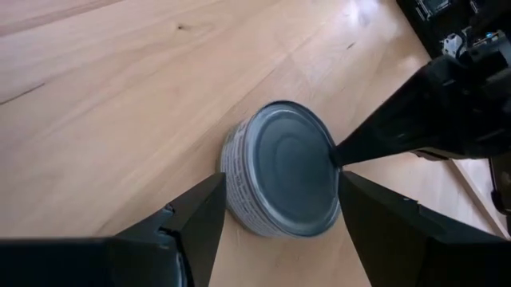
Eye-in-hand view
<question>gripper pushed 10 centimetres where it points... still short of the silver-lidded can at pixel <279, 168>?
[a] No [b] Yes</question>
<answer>[a]</answer>
